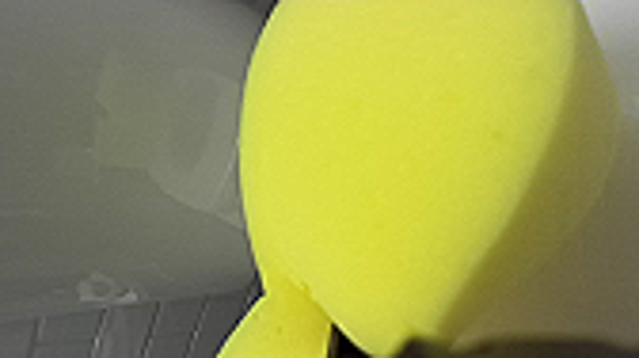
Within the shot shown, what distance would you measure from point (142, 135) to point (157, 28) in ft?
0.300

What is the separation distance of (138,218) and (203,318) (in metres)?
0.332

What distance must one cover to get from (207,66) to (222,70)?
1.5cm

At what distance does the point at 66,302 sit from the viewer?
318 millimetres

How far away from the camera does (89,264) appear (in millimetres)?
313

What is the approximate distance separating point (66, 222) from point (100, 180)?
0.046 metres

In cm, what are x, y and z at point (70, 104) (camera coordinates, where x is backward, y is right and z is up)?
(-25.9, -18.9, 6.1)

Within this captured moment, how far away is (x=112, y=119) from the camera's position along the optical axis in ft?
0.915

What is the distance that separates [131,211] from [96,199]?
0.030 meters

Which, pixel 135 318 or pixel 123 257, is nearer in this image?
pixel 123 257

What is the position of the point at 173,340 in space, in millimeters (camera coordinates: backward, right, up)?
(-563, -234, -270)

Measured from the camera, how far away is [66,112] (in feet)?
0.851

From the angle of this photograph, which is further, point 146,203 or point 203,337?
point 203,337

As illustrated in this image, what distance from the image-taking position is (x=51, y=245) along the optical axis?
28.9 centimetres

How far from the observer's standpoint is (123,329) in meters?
0.509

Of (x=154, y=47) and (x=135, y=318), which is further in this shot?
(x=135, y=318)

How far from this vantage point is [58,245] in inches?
11.51

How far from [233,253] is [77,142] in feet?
0.628

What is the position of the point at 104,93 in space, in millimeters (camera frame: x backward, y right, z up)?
(-270, -168, 73)

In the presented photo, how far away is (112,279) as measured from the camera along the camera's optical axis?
0.330 metres

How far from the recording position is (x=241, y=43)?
0.322 metres
